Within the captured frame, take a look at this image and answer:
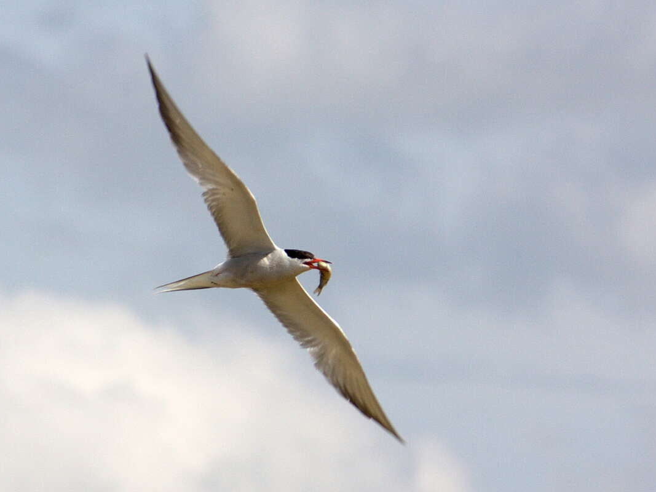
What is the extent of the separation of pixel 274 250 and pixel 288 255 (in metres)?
0.23

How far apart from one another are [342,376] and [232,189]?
3983 mm

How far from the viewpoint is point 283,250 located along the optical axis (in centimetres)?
2044

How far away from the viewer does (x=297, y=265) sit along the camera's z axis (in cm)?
2027

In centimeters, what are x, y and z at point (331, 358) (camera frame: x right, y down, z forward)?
(6, 183, 2155)

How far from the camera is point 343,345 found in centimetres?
2133

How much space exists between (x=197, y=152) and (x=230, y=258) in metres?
2.06

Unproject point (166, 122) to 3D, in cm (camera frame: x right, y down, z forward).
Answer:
(-227, -174, 1875)

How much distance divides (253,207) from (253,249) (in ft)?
3.29

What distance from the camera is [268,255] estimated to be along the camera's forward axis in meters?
20.3

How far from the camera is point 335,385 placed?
21.5 meters

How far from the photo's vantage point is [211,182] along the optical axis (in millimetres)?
19415

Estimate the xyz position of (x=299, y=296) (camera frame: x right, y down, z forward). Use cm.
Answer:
(-45, 80, 2114)

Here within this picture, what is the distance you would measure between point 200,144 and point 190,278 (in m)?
2.25

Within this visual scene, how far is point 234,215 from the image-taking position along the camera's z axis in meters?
19.9

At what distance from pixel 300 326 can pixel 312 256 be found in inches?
63.6

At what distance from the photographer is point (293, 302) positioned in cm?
2135

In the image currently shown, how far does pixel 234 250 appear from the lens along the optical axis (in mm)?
20413
